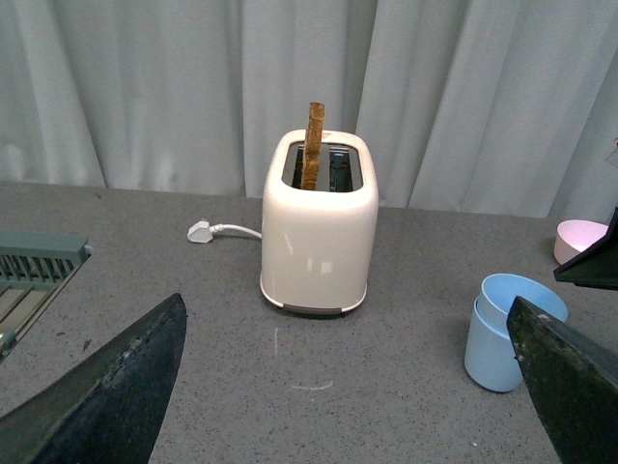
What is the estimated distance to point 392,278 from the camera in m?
0.545

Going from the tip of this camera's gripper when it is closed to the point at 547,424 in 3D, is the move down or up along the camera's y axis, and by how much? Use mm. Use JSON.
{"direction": "down", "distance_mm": 23}

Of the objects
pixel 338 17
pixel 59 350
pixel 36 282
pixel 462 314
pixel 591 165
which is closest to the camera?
pixel 59 350

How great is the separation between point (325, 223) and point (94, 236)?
1.325 feet

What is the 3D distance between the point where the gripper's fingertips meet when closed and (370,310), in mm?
400

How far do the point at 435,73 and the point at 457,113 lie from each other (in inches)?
2.74

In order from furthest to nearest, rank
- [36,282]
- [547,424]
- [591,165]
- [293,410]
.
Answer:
[591,165], [36,282], [293,410], [547,424]

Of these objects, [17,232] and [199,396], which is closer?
[199,396]

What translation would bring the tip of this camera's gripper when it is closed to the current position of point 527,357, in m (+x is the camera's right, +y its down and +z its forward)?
(0.042, 0.010, -0.011)

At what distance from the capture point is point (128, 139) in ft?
2.246

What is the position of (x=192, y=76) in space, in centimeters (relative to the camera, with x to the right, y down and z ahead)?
(-18.4, -25.5, 60.8)

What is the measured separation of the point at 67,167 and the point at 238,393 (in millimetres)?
576

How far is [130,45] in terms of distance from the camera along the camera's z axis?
1.958 ft

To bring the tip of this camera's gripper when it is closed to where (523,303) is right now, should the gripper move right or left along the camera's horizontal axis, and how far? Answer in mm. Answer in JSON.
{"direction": "right", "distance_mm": 43}

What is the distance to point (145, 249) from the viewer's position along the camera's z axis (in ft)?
1.879

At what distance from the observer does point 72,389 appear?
6.6cm

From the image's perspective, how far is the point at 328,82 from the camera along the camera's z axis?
0.599 metres

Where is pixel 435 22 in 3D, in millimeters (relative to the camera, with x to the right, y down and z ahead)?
(183, -310, 552)

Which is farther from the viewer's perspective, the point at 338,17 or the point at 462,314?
the point at 338,17

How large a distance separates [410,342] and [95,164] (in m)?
0.625

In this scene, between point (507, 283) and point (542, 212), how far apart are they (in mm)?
397

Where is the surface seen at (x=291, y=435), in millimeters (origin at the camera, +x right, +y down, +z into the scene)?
(-16, 180, 349)

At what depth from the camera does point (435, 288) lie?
0.533 m

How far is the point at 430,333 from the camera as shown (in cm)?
46.2

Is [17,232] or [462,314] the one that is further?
[17,232]

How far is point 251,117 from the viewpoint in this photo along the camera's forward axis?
0.639 meters

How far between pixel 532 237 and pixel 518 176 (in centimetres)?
10.9
